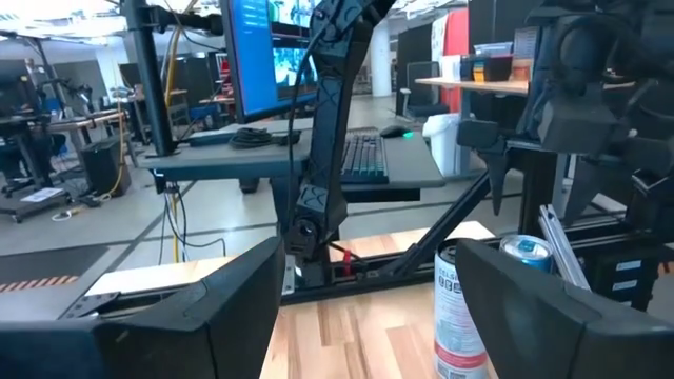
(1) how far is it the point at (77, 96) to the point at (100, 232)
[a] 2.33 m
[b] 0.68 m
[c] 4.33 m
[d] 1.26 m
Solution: [a] 2.33 m
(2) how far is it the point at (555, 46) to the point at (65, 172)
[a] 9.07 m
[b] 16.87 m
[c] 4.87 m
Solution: [c] 4.87 m
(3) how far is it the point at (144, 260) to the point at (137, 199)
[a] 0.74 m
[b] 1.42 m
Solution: [b] 1.42 m
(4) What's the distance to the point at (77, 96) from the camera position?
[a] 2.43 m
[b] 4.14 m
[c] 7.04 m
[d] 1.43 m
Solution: [b] 4.14 m
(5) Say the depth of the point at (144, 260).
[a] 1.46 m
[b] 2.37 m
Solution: [b] 2.37 m
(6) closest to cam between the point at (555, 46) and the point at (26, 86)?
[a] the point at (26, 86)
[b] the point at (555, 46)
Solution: [b] the point at (555, 46)
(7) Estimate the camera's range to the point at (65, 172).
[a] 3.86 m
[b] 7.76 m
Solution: [a] 3.86 m
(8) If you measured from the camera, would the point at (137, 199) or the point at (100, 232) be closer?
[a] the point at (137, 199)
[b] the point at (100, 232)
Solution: [b] the point at (100, 232)
